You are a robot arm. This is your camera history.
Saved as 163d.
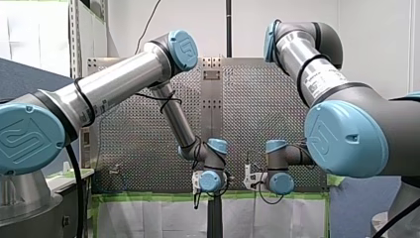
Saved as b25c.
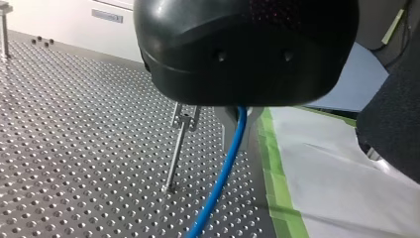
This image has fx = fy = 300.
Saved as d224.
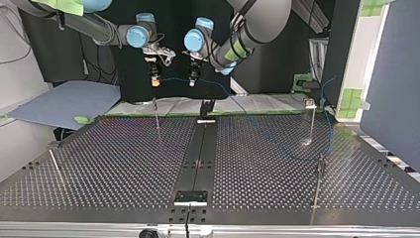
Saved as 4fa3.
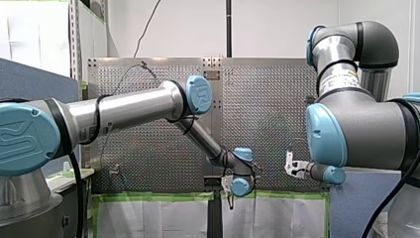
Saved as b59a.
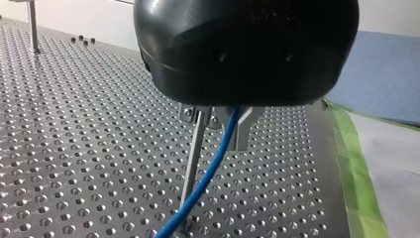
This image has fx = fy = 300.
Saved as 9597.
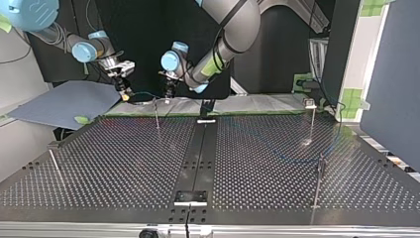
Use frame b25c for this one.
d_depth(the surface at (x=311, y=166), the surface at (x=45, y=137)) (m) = 0.150
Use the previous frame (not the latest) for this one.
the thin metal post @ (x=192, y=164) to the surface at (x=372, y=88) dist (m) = 0.651
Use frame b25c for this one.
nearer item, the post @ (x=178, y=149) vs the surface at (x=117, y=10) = post @ (x=178, y=149)
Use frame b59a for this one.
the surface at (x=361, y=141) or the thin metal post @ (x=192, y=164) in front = thin metal post @ (x=192, y=164)
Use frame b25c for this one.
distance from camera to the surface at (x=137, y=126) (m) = 0.544
